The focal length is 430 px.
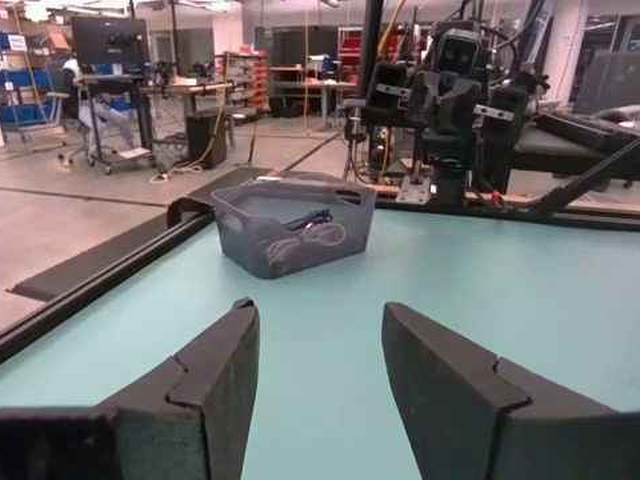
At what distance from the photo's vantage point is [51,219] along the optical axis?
109.01 inches

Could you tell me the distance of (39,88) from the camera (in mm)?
4645

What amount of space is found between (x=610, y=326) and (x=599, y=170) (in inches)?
11.38

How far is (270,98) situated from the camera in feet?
16.817

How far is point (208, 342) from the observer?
7.7 cm

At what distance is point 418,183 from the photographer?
2.633 ft

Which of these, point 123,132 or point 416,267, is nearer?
point 416,267

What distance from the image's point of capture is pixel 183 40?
4723 mm

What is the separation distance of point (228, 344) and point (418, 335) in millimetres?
37

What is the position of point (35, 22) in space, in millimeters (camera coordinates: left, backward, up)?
(3117, -4453, 2392)

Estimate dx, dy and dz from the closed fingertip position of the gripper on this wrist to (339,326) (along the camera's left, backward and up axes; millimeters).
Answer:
(-19, -356, -72)

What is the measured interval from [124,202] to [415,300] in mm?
2935

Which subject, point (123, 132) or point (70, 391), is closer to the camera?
point (70, 391)

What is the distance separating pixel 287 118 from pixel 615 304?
5.052 m

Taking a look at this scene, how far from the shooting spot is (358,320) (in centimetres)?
47.5

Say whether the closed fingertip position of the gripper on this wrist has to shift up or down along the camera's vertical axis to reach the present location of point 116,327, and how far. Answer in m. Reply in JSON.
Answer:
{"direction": "down", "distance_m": 0.075}

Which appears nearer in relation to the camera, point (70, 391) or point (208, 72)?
point (70, 391)

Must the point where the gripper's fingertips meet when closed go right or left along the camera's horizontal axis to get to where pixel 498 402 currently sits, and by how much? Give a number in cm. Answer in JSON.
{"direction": "right", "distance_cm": 2.4}

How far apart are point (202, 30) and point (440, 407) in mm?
5478

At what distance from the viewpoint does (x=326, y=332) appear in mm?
455

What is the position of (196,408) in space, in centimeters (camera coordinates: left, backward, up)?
(1.6, -5.6, -2.2)

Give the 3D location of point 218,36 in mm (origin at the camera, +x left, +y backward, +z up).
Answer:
(1181, -4890, 2344)

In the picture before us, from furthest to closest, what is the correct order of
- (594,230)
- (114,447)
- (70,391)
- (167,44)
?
(167,44) > (594,230) > (70,391) > (114,447)

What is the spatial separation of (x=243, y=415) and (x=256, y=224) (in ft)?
1.493

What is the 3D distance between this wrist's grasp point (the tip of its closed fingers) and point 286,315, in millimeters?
378

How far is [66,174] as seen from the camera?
3702 mm

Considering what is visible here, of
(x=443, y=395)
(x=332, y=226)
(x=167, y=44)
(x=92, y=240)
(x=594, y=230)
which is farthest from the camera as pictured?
(x=167, y=44)
